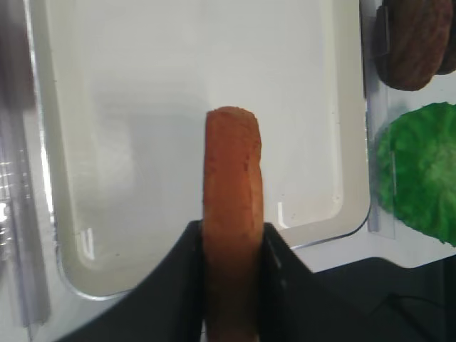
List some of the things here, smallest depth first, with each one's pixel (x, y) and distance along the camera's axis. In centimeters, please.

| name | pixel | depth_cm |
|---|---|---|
| clear plastic container | [23, 287] | 23.3 |
| white plastic tray | [127, 88] | 25.2 |
| brown potato | [419, 30] | 25.9 |
| green lettuce | [416, 154] | 31.1 |
| clear plastic container | [385, 104] | 32.9 |

